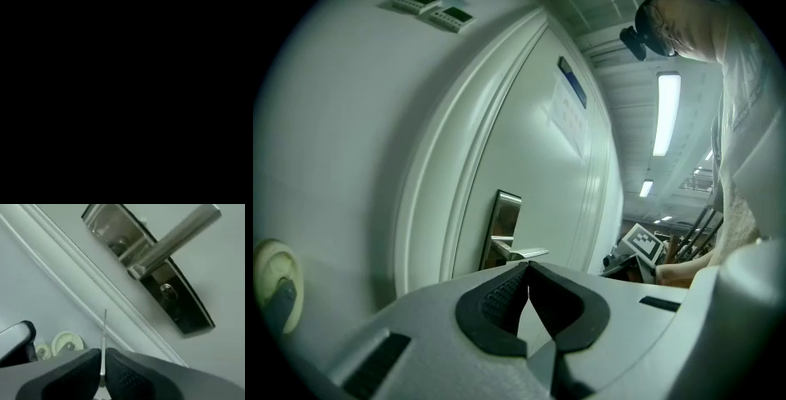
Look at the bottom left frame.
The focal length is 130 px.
Give me the range from the camera to the lock plate at [178, 297].
Answer: 23.5 cm
For the handle at [176, 241] and the surface at [149, 280], whose distance to the camera is larger?
Answer: The surface at [149, 280]
Where along the depth axis is the surface at [160, 319], counting from the camera?
Answer: 30.1 cm
Is the surface at [3, 351] more in the foreground than the surface at [202, 318]? (yes/no)
Answer: Yes
how far between the lock plate at [178, 297] and the handle at [176, 241]
Answer: 13.0 cm
